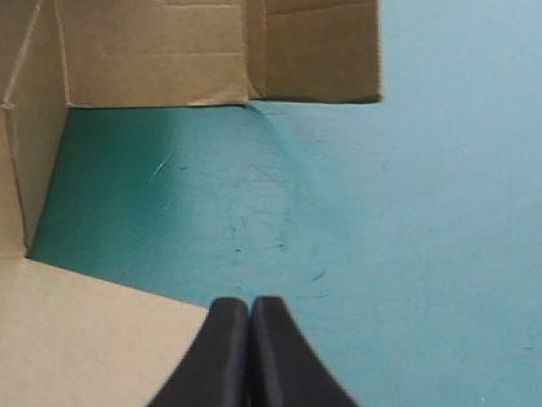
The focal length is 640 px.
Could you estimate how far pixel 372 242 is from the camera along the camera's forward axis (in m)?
0.296

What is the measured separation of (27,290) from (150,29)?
162 mm

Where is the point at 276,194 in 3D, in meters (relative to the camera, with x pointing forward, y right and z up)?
(0.312, 0.002, 0.004)

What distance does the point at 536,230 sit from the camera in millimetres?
302

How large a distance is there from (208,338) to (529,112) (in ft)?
0.967

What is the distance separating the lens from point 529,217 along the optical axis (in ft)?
1.006

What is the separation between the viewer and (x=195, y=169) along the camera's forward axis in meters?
0.319

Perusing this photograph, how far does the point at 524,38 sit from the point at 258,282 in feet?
0.743

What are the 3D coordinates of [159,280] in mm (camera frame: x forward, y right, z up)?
(281, -49, -34)

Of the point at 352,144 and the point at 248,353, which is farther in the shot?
the point at 352,144

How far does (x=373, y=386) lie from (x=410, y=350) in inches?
0.87

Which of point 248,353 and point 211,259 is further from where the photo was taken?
point 211,259

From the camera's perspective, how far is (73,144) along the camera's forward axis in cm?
33.0

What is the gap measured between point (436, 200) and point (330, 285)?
7.0cm

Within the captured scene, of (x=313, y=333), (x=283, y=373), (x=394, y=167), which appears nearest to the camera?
(x=283, y=373)

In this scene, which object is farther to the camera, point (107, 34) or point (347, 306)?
point (107, 34)

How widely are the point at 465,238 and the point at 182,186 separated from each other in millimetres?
135

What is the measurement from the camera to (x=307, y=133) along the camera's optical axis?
335 mm

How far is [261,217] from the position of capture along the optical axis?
11.94 inches

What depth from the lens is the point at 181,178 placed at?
1.037 feet

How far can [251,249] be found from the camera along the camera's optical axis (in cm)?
29.2

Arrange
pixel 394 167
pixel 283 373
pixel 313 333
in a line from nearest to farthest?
pixel 283 373
pixel 313 333
pixel 394 167

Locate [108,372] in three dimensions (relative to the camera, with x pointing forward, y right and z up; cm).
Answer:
(24.9, -6.3, -6.5)
